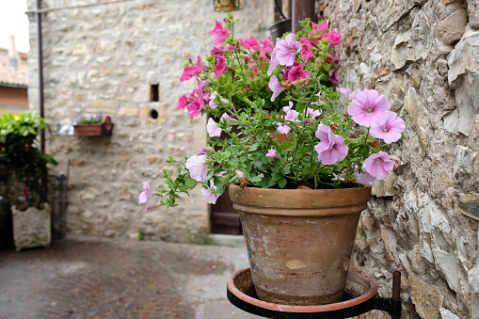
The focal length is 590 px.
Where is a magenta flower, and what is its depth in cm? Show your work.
Pixel: (368, 107)
Endpoints: (348, 113), (389, 102)
Size in the image = √((389 - 348)² + (113 - 102)²) = 42 px
Physical size ≈ 6.3 cm
Distance = focal length × physical size / size in the image = 590 × 6.3 / 42 = 88.5 cm
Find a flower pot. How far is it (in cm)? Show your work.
Pixel: (300, 241)
Endpoints: (298, 190), (300, 305)
Size in the image = √((300 - 298)² + (305 - 190)²) = 115 px
Physical size ≈ 18.2 cm
Distance = focal length × physical size / size in the image = 590 × 18.2 / 115 = 93.4 cm
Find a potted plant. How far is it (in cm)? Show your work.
Pixel: (292, 169)
Endpoints: (278, 302), (309, 23)
Size in the image = √((309 - 278)² + (302 - 23)²) = 281 px
Physical size ≈ 45.2 cm
Distance = focal length × physical size / size in the image = 590 × 45.2 / 281 = 94.9 cm
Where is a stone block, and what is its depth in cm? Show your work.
Pixel: (418, 117)
Endpoints: (409, 87), (424, 152)
Size in the image = √((424 - 409)² + (152 - 87)²) = 67 px
Physical size ≈ 10.9 cm
Distance = focal length × physical size / size in the image = 590 × 10.9 / 67 = 96.0 cm
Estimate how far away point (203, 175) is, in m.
0.954
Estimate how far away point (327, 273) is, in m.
0.947
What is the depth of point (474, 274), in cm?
79.7
